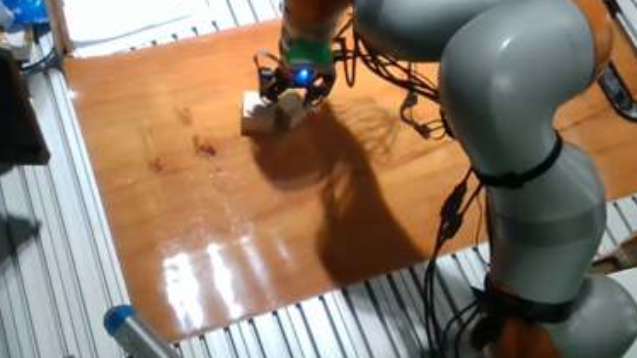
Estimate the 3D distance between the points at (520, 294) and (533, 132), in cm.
21.7
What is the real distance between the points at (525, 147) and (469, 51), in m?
0.121
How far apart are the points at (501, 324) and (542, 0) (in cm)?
39.4
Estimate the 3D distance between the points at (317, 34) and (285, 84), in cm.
18.7
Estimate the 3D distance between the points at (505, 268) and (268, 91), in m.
0.615
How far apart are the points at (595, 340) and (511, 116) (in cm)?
33.0
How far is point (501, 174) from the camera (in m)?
0.879
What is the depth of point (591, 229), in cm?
90.5
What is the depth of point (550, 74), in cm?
81.6
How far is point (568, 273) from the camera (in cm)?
91.4
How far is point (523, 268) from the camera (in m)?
0.930
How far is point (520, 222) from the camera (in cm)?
91.2
